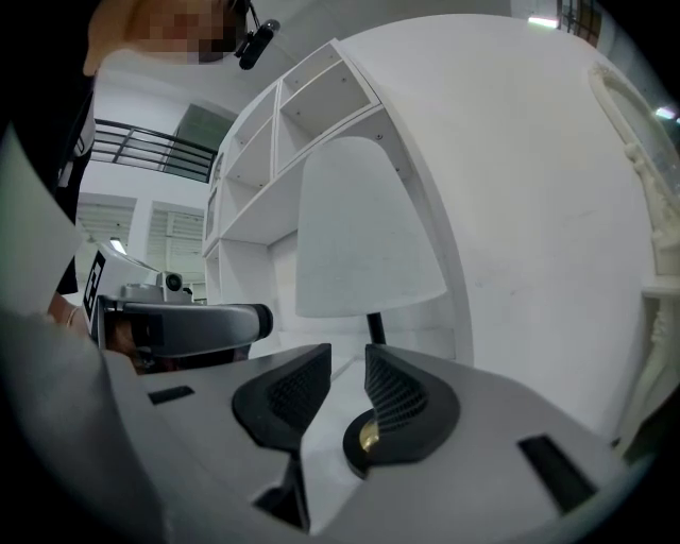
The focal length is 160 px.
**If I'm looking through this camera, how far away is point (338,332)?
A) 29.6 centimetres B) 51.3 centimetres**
B

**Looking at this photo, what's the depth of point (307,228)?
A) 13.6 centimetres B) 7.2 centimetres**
A

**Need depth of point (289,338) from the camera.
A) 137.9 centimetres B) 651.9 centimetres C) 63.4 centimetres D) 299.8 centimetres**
C

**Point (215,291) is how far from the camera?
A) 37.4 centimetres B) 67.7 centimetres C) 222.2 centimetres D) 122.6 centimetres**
B

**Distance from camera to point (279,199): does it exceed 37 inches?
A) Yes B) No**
B

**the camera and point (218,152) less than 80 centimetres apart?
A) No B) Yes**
A

